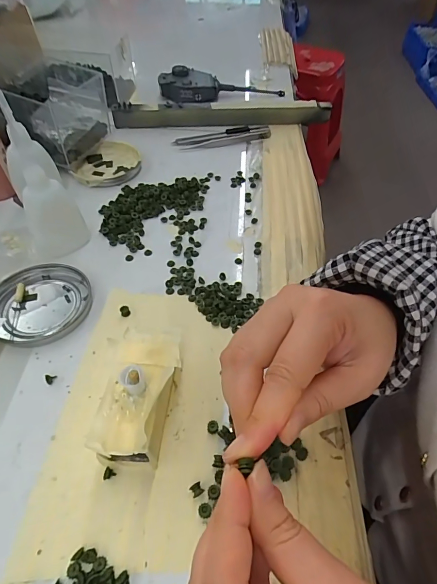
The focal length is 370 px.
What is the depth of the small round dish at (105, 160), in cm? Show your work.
Edges: (69, 172), (139, 171)
Physical span ≈ 8.3 cm
Span in the image = √((139 − 69)² + (172 − 171)²) = 70 px
Distance = focal length × physical span / span in the image = 370 × 8.3 / 70 = 43.9 cm
